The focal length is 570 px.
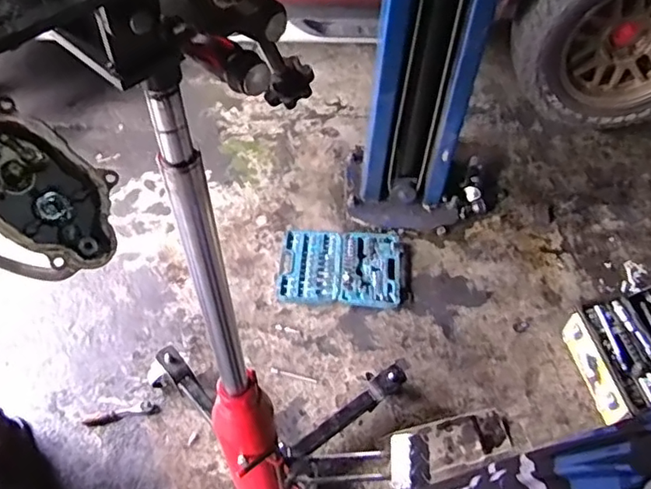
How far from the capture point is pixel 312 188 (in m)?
2.061

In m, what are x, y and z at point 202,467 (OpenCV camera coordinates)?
(-0.320, 0.581, 1.469)

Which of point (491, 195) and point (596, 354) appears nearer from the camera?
point (596, 354)

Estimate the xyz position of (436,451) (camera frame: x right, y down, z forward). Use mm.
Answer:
(286, 533, 1470)

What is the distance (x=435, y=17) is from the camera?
1501 mm

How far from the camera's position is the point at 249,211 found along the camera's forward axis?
200.5 cm

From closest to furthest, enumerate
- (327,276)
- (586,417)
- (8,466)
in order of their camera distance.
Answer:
(8,466)
(586,417)
(327,276)

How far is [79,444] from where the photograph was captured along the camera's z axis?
4.854 feet

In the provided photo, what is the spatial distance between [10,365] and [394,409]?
112.0cm

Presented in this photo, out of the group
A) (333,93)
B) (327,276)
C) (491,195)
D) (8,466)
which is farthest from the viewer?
(333,93)

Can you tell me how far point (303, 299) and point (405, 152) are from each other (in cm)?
58.6

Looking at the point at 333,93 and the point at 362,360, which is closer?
the point at 362,360

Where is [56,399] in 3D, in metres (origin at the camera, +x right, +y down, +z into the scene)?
(-0.756, 0.434, 1.573)

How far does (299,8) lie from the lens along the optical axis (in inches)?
81.23

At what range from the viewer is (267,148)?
220.1 centimetres

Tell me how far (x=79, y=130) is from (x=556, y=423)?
1.956 metres

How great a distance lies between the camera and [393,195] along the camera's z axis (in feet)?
6.392

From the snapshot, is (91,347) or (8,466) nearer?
(8,466)

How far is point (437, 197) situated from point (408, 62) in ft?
1.709

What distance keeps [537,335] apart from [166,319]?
3.662 ft

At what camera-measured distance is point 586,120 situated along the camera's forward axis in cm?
219.4

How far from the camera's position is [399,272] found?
182.3cm

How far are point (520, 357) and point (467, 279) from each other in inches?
11.54
